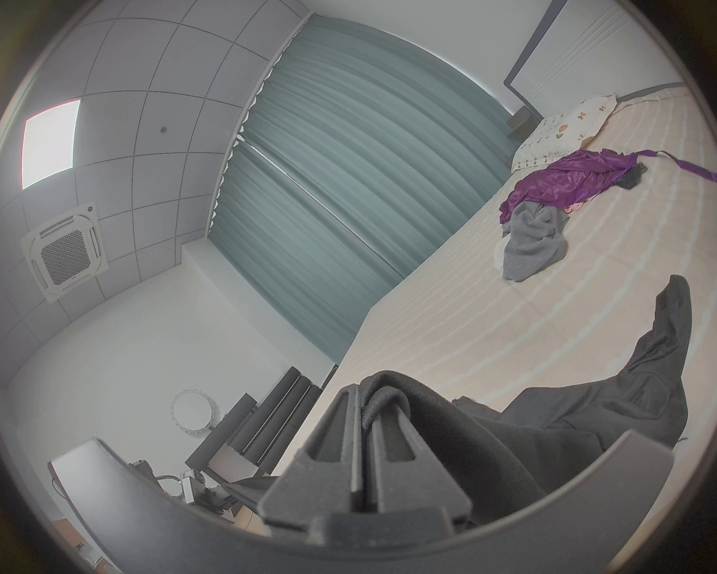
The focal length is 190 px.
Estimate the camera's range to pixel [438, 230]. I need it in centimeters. ~152.7 cm
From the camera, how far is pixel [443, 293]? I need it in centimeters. ~70.6 cm
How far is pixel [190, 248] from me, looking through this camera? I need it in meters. ~2.262 m
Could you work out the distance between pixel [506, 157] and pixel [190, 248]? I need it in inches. ~151.5 in
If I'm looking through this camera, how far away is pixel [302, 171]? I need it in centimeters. ~168.2 cm
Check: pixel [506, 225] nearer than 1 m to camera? yes
